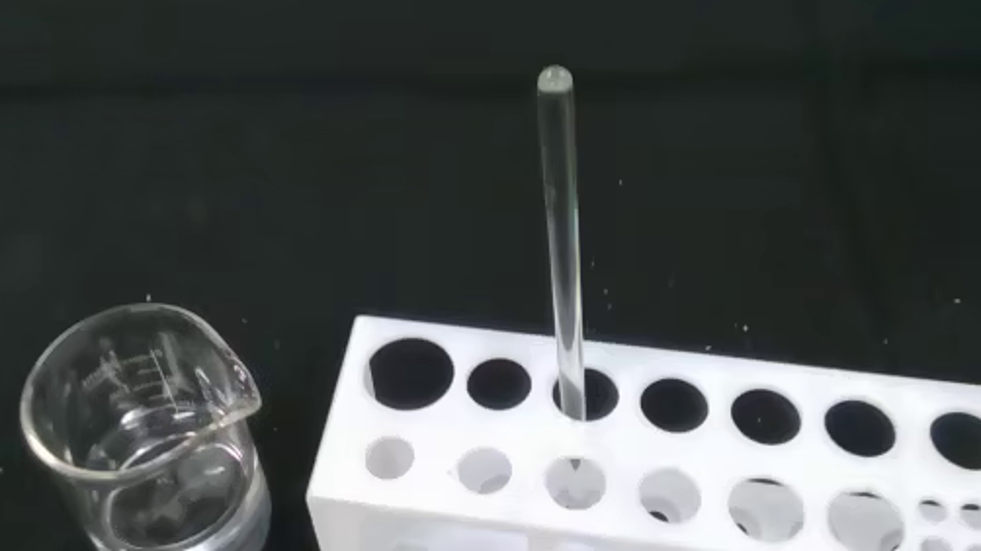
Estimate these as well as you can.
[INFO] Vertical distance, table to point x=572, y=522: 8.9 centimetres
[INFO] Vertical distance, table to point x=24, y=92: 0.0 centimetres
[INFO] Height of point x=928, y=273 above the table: 0.0 centimetres
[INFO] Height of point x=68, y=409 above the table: 7.3 centimetres
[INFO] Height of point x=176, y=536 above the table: 4.5 centimetres
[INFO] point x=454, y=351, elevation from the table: 8.7 centimetres
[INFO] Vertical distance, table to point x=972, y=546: 8.8 centimetres
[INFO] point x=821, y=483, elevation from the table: 8.8 centimetres
